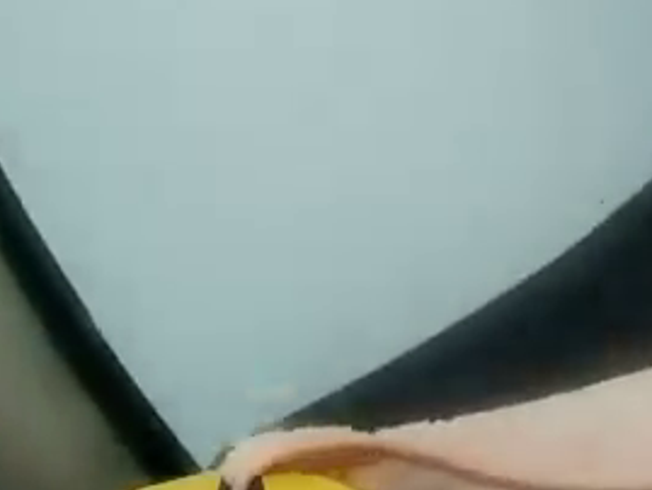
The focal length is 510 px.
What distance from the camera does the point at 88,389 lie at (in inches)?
27.17

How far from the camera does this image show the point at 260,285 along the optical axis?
69.9cm

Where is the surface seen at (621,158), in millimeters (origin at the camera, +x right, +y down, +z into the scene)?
(468, -129, 698)

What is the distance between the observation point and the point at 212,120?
0.664m

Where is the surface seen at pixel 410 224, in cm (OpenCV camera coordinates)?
(11.7, -2.8, 69.7)

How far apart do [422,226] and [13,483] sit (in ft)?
2.054

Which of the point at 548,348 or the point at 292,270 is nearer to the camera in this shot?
the point at 548,348

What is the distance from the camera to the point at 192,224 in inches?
26.89

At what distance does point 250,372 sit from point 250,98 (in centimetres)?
38.3

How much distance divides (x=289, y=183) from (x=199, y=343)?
0.259 metres

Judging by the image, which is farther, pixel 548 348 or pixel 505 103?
pixel 505 103

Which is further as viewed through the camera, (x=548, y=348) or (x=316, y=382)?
(x=316, y=382)

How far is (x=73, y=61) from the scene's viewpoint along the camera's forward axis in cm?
63.9

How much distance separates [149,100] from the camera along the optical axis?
0.655 m

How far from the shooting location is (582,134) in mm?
691

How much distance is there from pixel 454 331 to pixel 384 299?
0.110 m

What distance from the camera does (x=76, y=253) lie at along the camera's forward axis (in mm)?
680

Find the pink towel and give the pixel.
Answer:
[604,462]
